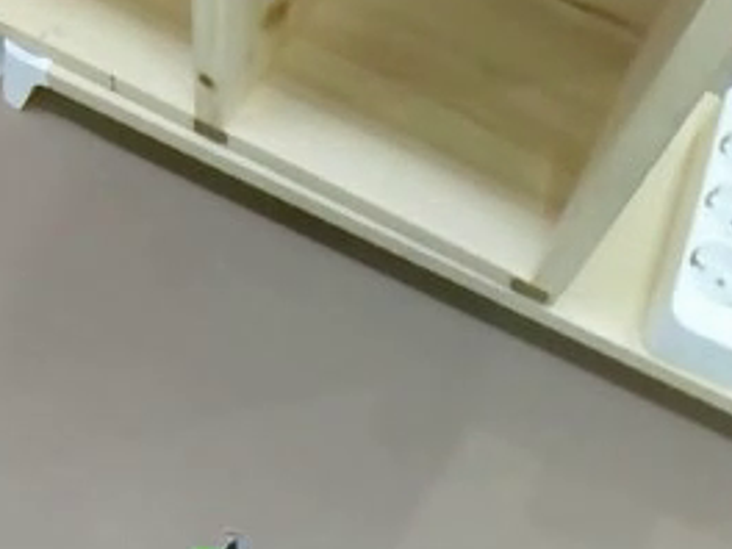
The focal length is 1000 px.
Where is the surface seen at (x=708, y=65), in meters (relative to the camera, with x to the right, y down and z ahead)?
(0.120, -0.075, 0.335)

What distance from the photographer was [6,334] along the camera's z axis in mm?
534

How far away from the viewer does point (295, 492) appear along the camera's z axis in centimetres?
51.7

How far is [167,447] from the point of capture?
1.701ft

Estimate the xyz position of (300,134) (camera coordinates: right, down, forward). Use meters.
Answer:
(-0.035, -0.074, 0.531)

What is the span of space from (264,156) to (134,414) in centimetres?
15.3

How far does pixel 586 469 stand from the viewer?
54.2 centimetres

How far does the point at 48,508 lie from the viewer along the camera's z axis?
0.496m

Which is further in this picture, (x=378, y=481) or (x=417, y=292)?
(x=417, y=292)

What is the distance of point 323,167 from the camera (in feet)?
1.726

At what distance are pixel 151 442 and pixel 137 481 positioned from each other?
0.022m

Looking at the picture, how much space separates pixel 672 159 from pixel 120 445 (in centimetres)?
35.9

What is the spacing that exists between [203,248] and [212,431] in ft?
0.354

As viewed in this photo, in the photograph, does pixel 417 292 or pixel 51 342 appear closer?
pixel 51 342

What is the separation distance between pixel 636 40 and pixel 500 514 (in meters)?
0.291

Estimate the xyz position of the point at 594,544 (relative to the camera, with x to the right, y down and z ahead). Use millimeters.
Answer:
(123, 148, 524)

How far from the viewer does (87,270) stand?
1.826 ft

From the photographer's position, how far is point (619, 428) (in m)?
0.555

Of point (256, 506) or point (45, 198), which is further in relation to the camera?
point (45, 198)

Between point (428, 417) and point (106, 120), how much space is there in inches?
10.39

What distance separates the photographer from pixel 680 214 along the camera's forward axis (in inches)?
21.63
